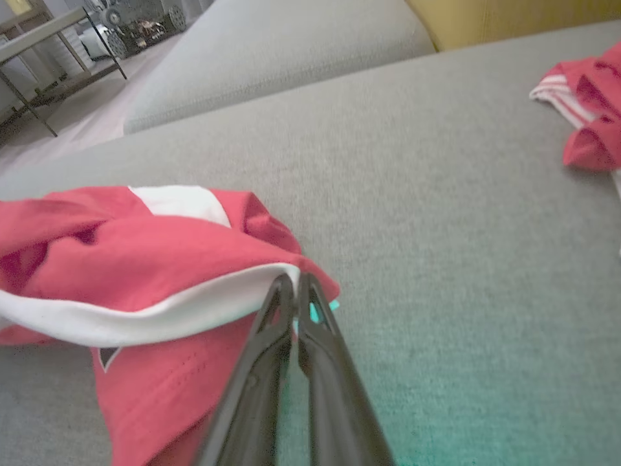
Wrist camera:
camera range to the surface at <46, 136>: 1.815m
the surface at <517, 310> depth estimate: 0.128m
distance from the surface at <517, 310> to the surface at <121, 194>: 0.211m
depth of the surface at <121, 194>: 0.186m
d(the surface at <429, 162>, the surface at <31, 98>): 3.140m
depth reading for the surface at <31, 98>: 2.272m
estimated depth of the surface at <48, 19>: 2.421m
